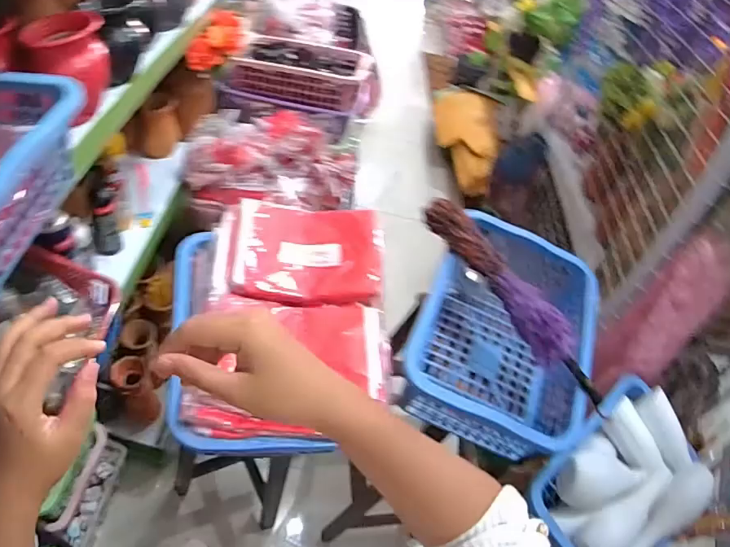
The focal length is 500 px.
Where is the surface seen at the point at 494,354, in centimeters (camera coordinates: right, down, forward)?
(25.1, 15.4, 92.4)

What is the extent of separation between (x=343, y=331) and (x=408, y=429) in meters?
0.424

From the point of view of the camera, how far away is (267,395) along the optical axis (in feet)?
1.058

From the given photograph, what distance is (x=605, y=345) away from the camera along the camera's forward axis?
1081 millimetres

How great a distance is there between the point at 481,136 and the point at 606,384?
4.877ft

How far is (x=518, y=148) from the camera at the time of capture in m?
1.731

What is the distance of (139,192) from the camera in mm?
1138

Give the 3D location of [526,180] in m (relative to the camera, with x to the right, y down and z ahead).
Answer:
(0.594, -0.313, 1.714)

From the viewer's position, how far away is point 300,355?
1.085ft

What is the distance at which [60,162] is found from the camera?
20.30 inches

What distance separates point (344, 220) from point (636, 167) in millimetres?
767

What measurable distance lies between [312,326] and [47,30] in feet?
2.059

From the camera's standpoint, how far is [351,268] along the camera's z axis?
0.845 meters

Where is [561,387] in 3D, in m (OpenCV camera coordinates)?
(0.341, 0.191, 0.783)

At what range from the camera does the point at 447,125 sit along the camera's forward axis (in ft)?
7.979

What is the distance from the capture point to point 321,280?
2.736 feet
